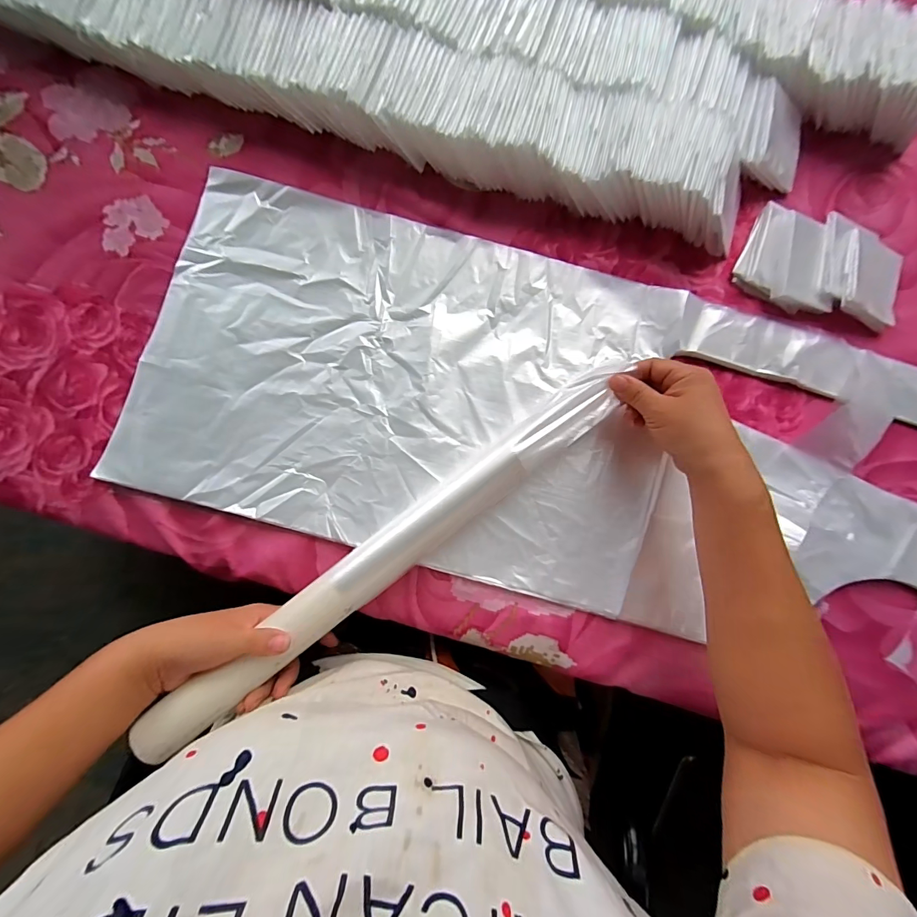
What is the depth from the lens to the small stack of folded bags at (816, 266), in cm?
38.9
